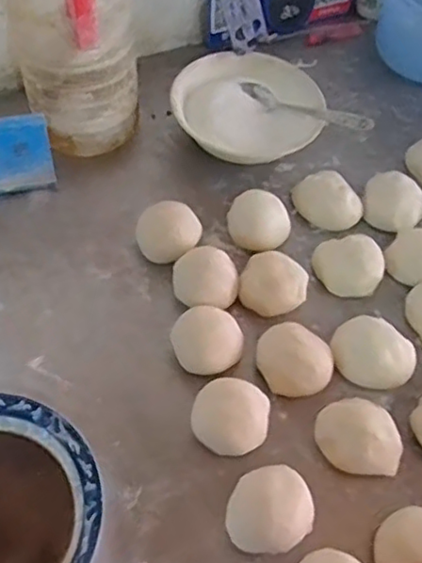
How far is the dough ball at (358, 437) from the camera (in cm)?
52.5
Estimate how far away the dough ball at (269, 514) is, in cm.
48.4
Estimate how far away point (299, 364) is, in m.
0.54
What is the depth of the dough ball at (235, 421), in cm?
52.4
